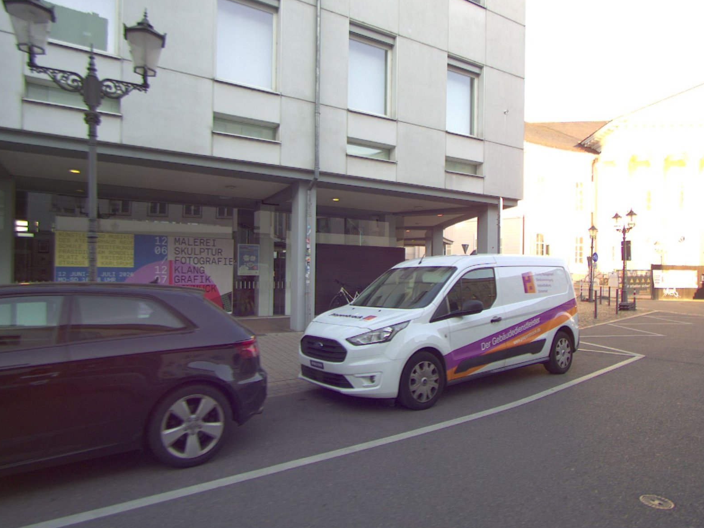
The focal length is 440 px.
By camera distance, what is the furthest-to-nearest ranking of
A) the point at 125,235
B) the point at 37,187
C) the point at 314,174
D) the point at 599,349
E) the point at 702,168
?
the point at 702,168 > the point at 37,187 > the point at 125,235 > the point at 314,174 > the point at 599,349

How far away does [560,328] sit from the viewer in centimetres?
718

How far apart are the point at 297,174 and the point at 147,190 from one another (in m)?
4.66

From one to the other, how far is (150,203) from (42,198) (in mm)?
3021

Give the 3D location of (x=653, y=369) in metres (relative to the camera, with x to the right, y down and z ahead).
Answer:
(4.68, 1.57, 6.78)

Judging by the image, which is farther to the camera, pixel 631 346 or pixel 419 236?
pixel 419 236

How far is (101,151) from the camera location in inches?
336

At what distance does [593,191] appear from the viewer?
44.1 m

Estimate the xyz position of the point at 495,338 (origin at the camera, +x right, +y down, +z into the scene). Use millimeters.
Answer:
(1895, 952, 5810)

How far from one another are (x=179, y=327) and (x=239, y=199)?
1053 cm

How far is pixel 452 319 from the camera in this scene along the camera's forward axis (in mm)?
5321

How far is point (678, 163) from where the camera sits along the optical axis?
42.5 m

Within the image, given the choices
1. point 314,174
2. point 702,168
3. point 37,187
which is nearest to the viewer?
point 314,174

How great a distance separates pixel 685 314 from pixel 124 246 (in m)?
17.9

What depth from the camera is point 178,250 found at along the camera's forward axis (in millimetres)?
11862

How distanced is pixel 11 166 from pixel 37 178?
3.45 feet

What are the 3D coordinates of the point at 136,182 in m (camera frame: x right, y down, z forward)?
(-5.39, -1.98, 11.18)

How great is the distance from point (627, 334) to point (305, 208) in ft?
26.9

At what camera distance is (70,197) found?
13654 mm

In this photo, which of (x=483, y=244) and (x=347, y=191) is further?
(x=483, y=244)

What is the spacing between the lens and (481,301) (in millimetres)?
5818

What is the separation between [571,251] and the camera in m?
43.4

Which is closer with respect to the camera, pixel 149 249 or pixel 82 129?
pixel 82 129
